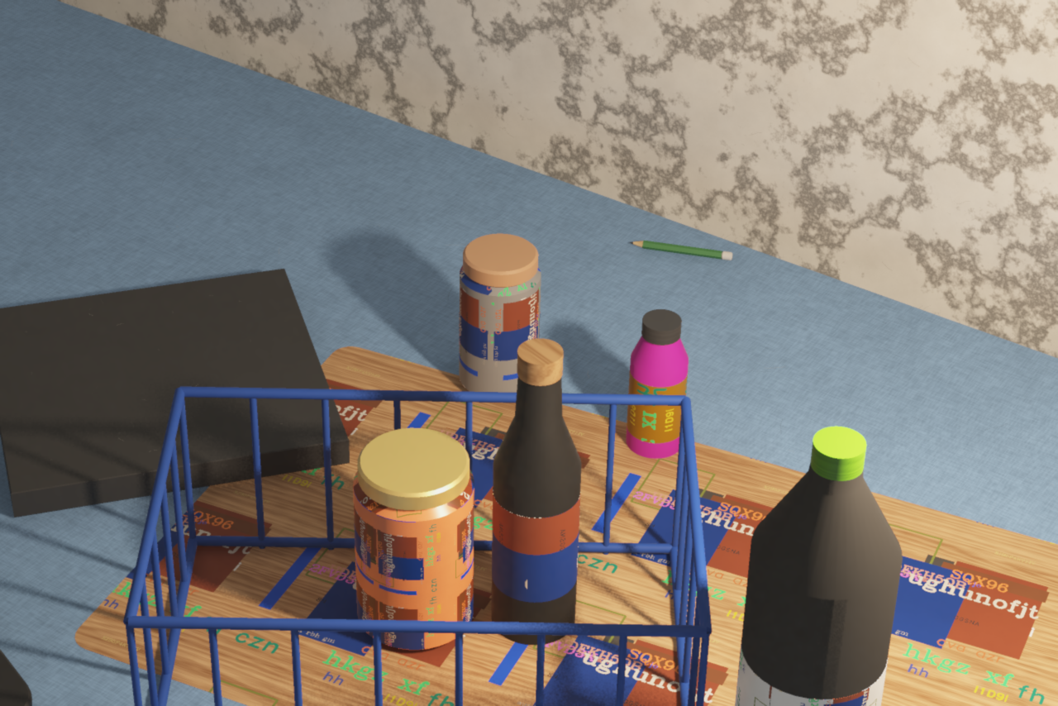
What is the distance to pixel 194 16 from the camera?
2.374m

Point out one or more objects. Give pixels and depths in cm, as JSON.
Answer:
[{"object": "bottle", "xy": [821, 588], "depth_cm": 127.8}]

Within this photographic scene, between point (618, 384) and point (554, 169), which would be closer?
point (618, 384)

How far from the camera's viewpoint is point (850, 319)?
1926 millimetres

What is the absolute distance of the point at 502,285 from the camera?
1.752m

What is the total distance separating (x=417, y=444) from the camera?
60.61 inches

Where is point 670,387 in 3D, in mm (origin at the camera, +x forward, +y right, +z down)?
(1724, 108, 26)

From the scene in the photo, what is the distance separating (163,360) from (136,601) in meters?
0.445

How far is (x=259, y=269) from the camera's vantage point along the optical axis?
1.973m

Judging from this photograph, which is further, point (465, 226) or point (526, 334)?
point (465, 226)

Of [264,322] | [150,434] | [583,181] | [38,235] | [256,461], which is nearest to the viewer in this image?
[256,461]

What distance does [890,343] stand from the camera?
1.898m

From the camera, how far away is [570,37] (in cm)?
209.8

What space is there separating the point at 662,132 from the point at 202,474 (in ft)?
1.988

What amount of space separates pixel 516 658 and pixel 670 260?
21.02 inches

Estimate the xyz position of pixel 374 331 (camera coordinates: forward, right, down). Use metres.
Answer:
(1.898, -0.130, -0.018)

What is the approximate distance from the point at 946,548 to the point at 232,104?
894 millimetres

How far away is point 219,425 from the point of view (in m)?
1.747
